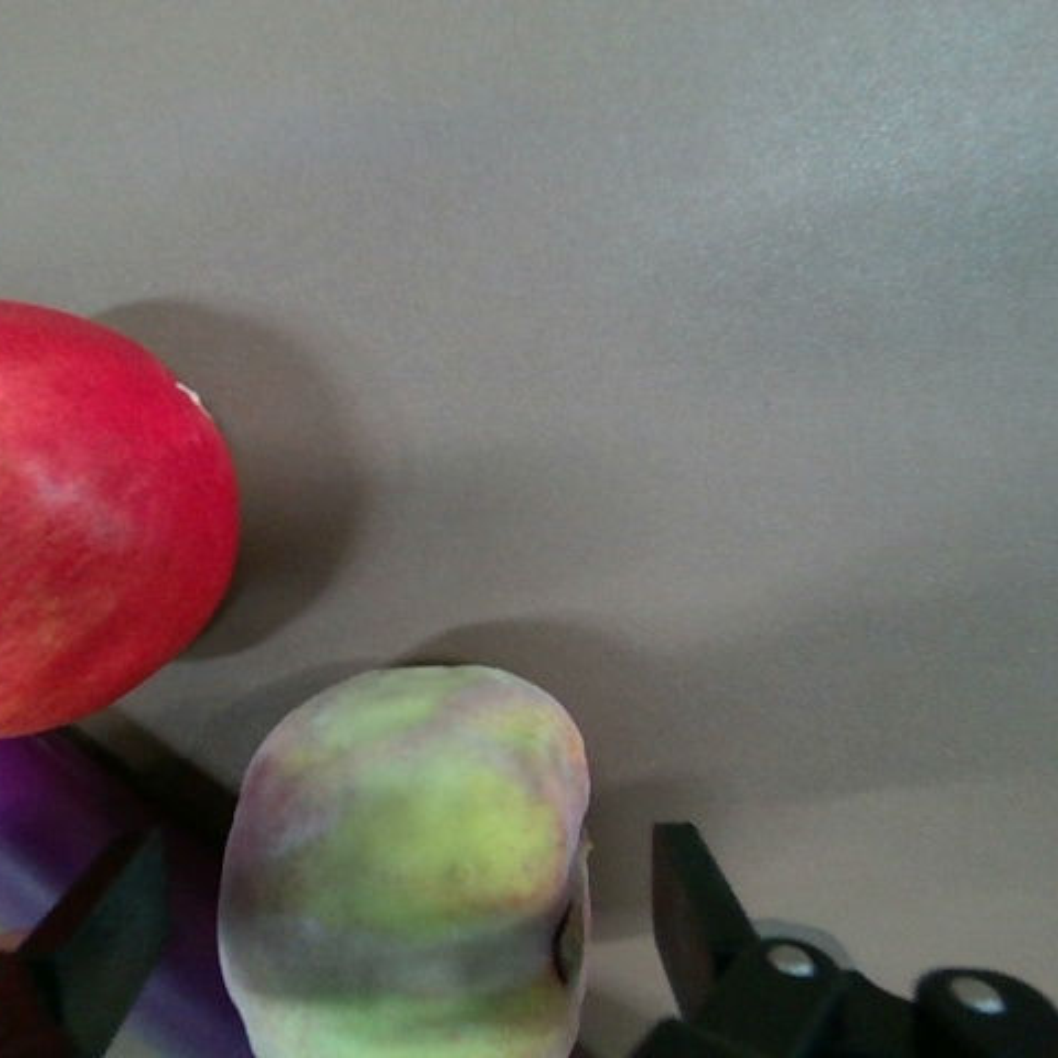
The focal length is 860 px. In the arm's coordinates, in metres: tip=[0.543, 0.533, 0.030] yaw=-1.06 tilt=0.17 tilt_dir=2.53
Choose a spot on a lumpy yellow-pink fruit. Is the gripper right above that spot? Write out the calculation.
Lumpy yellow-pink fruit: at (406, 871)
Where the gripper would land: (409, 843)
Offset right in the image: about 0.008 m
Offset up in the image: about 0.018 m (as if seen from straight overhead; perspective puts the point's pixel below the landing spot)
Image right, in the arm's axes = (cos(yaw), sin(yaw)) = (cos(-1.06), sin(-1.06)) = (0.489, -0.872)
Image up, in the arm's axes = (-sin(yaw), cos(yaw)) = (0.872, 0.489)
Move = offset right * image right + offset up * image up = 0.008 * (0.489, -0.872) + 0.018 * (0.872, 0.489) = (0.020, 0.002) m
Goal = tip + move = (0.543, 0.533) + (0.020, 0.002) = (0.563, 0.535) m
Length of the move = sqrt(0.020^2 + 0.002^2) = 0.02010 m
Lined up (within 0.02 m)? 0.02010 >= 0.02, so no
